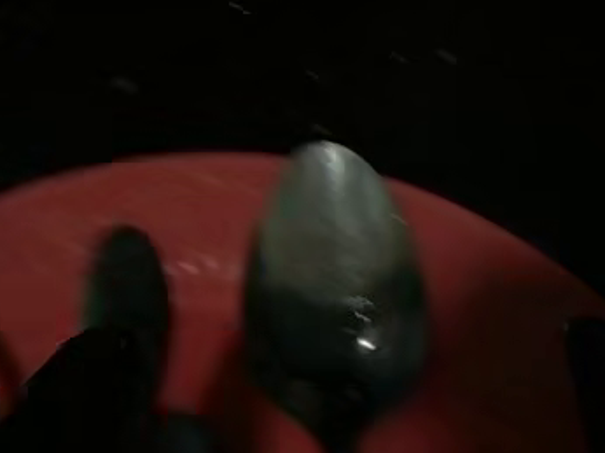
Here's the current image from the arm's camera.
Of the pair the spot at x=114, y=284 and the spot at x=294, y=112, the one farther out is the spot at x=294, y=112.
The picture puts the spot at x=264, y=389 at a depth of 0.146 m.
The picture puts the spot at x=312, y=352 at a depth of 0.145 m.
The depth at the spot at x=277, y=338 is 0.148 m.
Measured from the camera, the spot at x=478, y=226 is 0.159 m away.
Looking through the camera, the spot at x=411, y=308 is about 0.149 m away.
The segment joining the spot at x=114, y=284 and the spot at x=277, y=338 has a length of 0.039 m.
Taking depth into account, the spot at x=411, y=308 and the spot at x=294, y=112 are 0.081 m apart.
